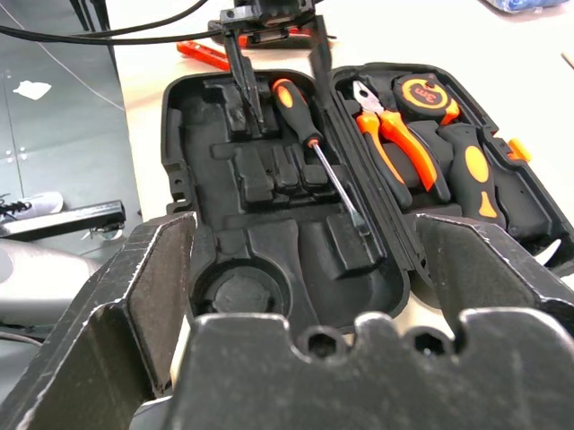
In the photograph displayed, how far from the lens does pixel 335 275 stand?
0.786 feet

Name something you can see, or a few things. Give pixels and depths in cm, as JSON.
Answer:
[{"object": "round well", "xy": [235, 291], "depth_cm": 22.0}]

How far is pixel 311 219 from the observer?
10.35 inches

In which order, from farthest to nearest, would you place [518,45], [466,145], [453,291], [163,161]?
[518,45]
[466,145]
[163,161]
[453,291]

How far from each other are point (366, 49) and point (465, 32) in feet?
0.508

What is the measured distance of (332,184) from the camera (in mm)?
275

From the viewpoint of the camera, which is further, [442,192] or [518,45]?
[518,45]

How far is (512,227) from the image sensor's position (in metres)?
0.268

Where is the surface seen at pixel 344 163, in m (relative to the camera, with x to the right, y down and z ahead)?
(0.047, -0.038, 0.285)

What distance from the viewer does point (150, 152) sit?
29.4 centimetres

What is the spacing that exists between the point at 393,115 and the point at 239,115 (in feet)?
0.440

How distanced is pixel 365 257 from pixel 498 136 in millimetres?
210

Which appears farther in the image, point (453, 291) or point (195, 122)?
point (195, 122)

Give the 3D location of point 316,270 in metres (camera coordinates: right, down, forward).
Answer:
(0.020, 0.039, 0.237)

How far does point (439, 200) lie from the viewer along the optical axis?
277mm

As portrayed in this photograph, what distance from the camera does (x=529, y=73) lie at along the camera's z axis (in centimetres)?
42.5

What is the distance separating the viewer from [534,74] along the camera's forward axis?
1.389ft

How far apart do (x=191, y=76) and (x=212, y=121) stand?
42 mm
